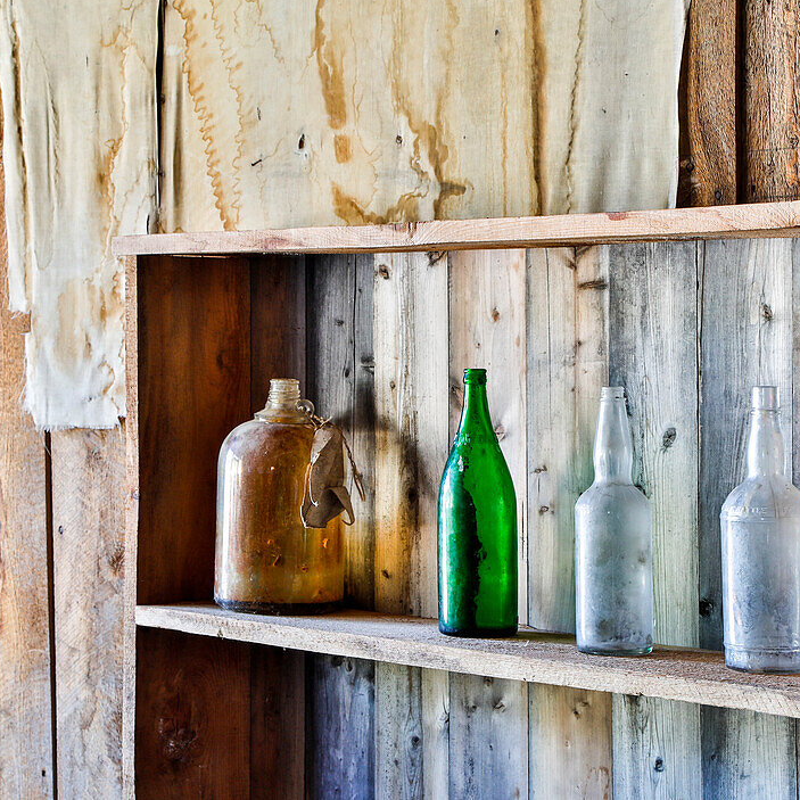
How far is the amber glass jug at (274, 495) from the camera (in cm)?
345.3
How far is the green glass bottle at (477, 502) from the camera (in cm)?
336.0
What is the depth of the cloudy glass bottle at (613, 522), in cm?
326.3
